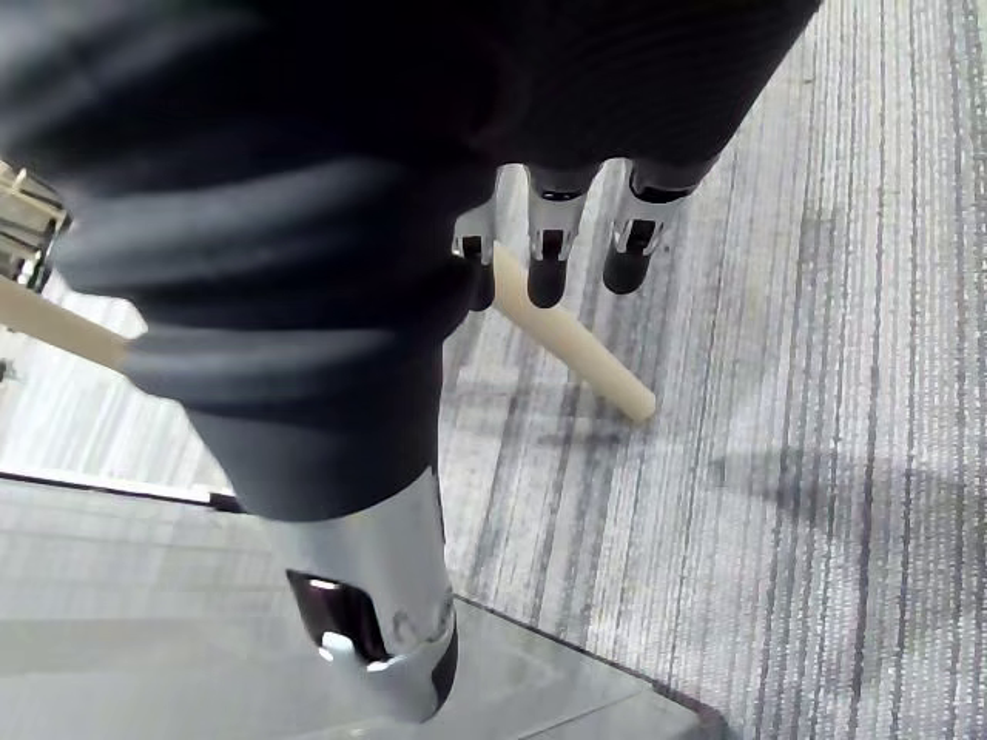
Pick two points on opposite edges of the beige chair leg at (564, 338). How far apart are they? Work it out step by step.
Real span ≈ 2.4 cm
Edges: (551, 352), (579, 323)
Apparent span = sqrt((579 - 551)^2 + (352 - 323)^2) = 40 px
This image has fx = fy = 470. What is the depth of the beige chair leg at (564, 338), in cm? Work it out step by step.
Depth = focal length * real span / apparent span = 470 * 2.4 / 40 = 28.2 cm
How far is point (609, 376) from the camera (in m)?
0.305
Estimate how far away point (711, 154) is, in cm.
9.1
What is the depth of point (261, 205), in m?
0.040
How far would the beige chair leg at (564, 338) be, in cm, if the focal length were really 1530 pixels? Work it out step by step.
Depth = focal length * real span / apparent span = 1530 * 2.4 / 40 = 91.8 cm
